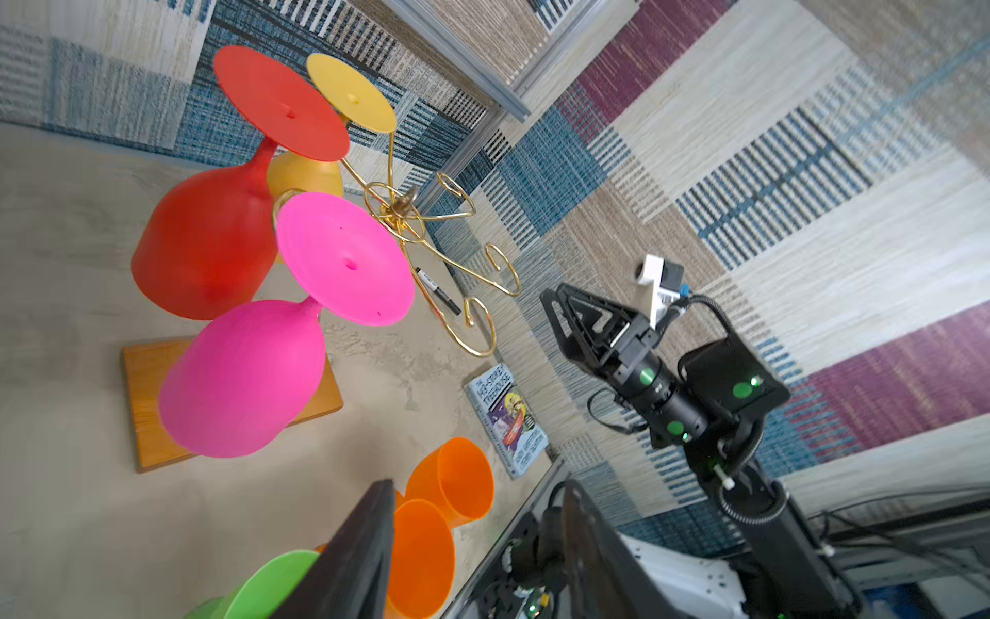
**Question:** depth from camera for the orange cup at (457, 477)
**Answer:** 43.7 centimeters

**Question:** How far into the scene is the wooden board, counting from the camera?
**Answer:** 35.9 centimeters

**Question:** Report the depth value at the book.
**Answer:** 72.1 centimeters

